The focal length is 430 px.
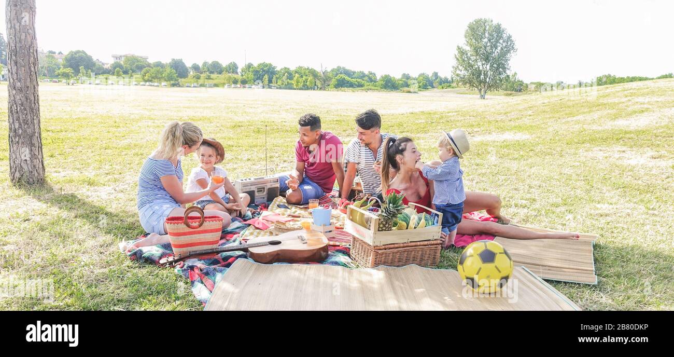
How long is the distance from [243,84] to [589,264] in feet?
234

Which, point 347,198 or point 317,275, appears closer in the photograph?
point 317,275

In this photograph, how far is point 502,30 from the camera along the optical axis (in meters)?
58.8

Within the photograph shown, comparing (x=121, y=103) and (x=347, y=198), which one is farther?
(x=121, y=103)

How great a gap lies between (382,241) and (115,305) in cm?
231

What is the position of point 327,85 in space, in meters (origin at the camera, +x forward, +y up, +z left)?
(70.75, 15.22, 1.48)

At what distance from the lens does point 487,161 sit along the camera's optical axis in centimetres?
1080

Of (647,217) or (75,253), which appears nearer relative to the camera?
(75,253)

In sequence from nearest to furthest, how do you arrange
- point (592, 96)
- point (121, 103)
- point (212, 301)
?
1. point (212, 301)
2. point (592, 96)
3. point (121, 103)

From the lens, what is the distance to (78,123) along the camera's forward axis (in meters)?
17.2

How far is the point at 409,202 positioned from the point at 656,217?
4091 mm

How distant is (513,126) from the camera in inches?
709

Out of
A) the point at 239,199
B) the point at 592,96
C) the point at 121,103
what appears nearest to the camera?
the point at 239,199

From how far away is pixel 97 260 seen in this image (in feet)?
13.8

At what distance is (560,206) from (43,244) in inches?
269

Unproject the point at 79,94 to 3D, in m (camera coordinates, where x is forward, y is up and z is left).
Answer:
(34.41, 6.66, 20.51)

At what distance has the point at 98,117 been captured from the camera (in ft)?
64.8

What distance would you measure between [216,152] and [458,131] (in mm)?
2984

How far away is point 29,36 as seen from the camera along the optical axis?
22.2ft

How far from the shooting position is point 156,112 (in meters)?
24.0

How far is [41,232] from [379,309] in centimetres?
401

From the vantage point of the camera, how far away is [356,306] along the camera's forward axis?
3.35 metres
